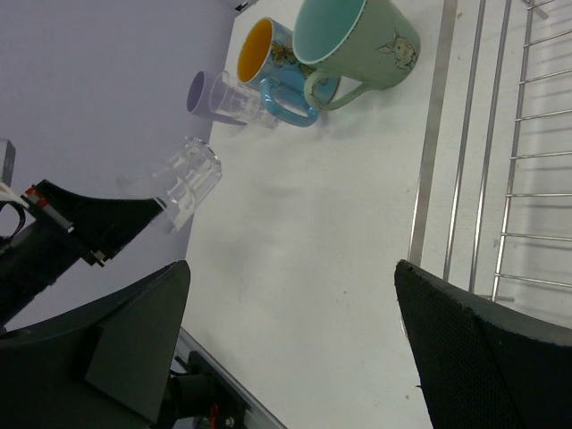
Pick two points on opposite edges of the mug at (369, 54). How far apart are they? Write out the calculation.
Real span ≈ 13.2 cm
Edges: (295, 54), (418, 54)
Span in the image = 418 − 295 = 123 px
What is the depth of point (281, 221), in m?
0.524
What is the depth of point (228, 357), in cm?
57.6
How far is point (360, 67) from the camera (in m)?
0.353
